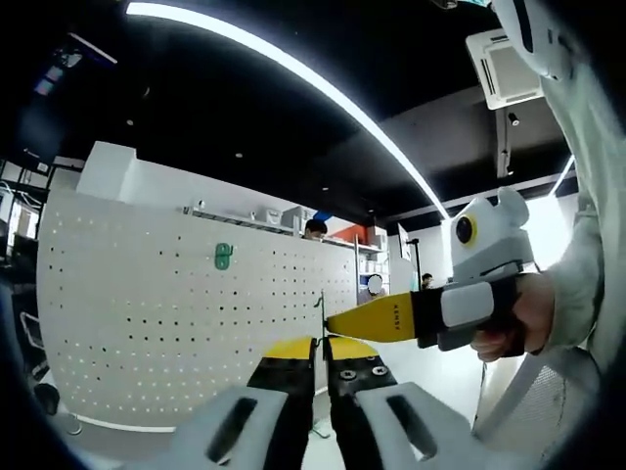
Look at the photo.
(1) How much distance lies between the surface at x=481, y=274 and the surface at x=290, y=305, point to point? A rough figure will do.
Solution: 0.3 m
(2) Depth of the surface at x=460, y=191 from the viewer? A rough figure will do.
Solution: 4.0 m
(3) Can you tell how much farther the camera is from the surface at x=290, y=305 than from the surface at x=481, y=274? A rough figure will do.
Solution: 0.3 m
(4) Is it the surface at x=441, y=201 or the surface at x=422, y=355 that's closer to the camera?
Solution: the surface at x=422, y=355
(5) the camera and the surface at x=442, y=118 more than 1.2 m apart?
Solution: yes
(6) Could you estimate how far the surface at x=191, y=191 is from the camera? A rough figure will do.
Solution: 2.4 m
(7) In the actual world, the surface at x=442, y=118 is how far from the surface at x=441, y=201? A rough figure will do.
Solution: 2.8 m
